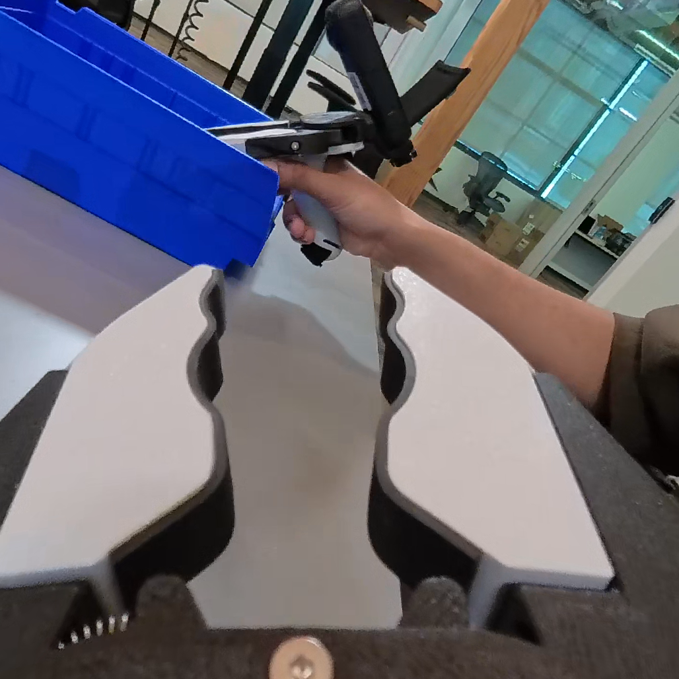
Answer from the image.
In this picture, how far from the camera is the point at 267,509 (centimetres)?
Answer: 25.9
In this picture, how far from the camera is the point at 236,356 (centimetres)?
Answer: 34.8
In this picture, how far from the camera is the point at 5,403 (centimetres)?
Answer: 22.1
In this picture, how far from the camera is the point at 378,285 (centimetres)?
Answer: 67.7
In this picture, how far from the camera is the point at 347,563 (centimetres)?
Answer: 26.2
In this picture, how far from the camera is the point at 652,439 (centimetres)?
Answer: 47.6
